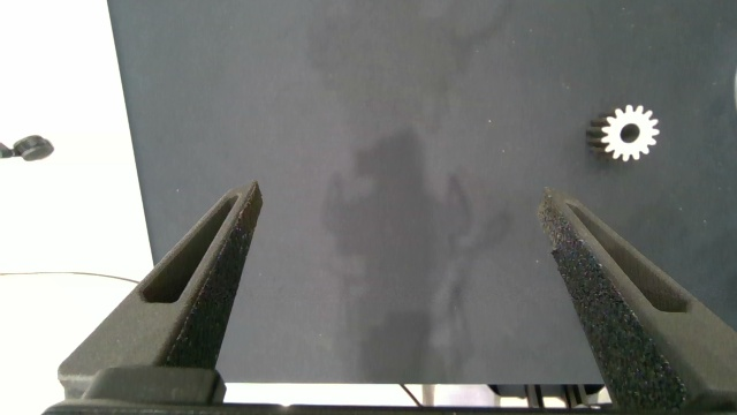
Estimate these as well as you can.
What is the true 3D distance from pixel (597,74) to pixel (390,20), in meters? approx. 0.173 m
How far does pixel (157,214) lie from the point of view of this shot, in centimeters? approx. 35.4 cm
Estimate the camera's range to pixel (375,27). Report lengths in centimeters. approx. 30.7 cm
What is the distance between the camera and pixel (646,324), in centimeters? approx. 7.4 cm
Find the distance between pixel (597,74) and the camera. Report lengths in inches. approx. 11.8 in
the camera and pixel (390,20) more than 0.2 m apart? yes
